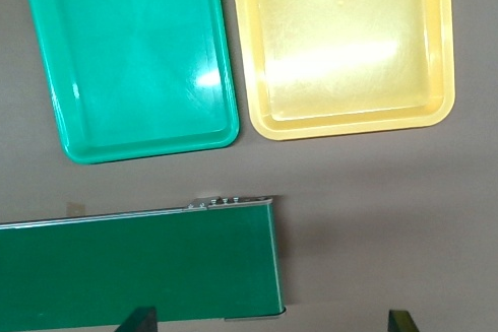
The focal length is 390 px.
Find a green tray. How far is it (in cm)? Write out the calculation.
Location: (124, 2)
Opposite edges: (41, 50), (223, 23)
Span in the image = sqrt((223 - 41)^2 + (50 - 23)^2) = 184 px
True span: about 25.0 cm
Depth = focal length * true span / span in the image = 390 * 25.0 / 184 = 53.0 cm
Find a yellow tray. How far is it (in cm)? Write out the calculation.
Location: (344, 11)
Opposite edges: (240, 36), (452, 26)
Span in the image = sqrt((452 - 240)^2 + (36 - 26)^2) = 212 px
True span: about 26.6 cm
Depth = focal length * true span / span in the image = 390 * 26.6 / 212 = 48.9 cm
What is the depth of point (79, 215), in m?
0.59
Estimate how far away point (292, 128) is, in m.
0.52
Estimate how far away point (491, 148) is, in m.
0.53
